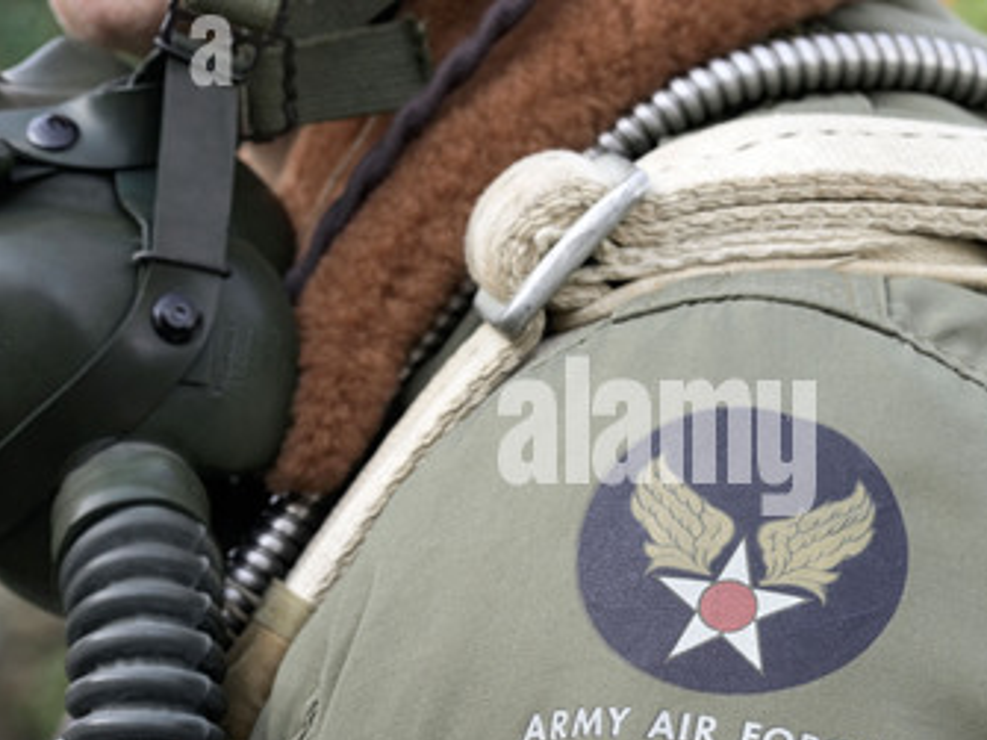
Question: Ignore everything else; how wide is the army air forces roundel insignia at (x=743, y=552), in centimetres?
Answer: About 7.5 cm.

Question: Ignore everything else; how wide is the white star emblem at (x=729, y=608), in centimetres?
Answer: About 3.2 cm.

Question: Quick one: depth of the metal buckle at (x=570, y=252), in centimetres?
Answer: Looks like 73.8 cm.

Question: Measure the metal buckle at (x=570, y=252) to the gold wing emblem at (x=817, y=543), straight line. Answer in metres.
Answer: Looks like 0.117 m.

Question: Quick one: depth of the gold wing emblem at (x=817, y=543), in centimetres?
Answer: 66.6 cm.

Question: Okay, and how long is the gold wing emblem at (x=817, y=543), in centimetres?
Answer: About 3.1 cm, I think.

